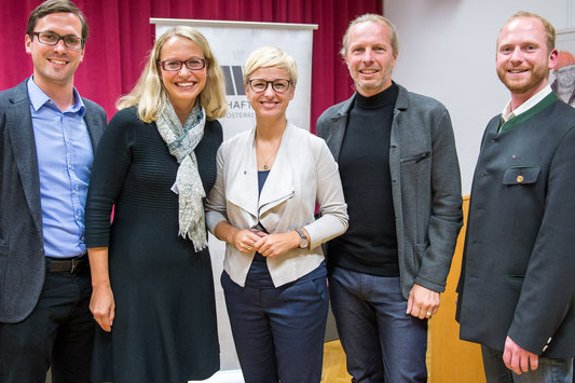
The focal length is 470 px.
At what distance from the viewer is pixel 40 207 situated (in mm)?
1511

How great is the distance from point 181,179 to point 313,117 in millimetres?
3251

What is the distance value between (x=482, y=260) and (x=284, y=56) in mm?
963

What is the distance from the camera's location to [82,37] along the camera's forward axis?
1665 millimetres

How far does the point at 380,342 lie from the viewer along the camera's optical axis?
1.88 m

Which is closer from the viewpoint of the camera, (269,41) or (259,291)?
(259,291)

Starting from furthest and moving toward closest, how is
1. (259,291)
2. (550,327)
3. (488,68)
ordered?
(488,68), (259,291), (550,327)

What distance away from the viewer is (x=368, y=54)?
1.74 meters

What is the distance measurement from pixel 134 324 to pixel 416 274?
3.32 ft

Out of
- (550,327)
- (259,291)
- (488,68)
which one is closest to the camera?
(550,327)

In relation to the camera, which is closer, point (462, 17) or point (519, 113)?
point (519, 113)

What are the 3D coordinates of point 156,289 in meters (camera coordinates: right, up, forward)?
(-0.44, -0.33, 1.57)

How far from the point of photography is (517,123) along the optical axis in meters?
1.52

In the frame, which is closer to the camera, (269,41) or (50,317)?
(50,317)

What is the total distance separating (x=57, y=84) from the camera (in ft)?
5.31

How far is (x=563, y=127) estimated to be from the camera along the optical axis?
137cm

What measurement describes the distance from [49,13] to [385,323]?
164 cm

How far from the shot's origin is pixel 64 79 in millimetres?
1615

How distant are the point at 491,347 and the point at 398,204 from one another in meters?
0.55

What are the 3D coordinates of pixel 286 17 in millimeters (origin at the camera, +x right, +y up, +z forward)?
(-11, 1633, 4330)

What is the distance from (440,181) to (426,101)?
12.0 inches

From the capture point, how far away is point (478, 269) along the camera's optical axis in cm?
156

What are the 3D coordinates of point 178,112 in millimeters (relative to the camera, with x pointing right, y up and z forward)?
(-396, 286, 1678)
